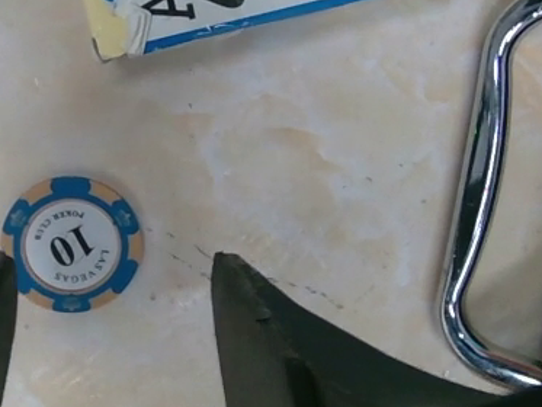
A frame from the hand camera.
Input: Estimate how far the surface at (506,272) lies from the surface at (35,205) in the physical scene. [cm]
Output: Roughly 14.3 centimeters in a straight line.
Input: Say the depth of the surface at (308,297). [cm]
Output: Looks like 19.6 centimeters.
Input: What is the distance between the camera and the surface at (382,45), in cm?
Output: 18.4 centimeters.
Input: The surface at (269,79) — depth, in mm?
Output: That's 177 millimeters.
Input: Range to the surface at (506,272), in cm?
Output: 21.1 centimeters from the camera.
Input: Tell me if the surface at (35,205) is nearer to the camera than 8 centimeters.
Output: no
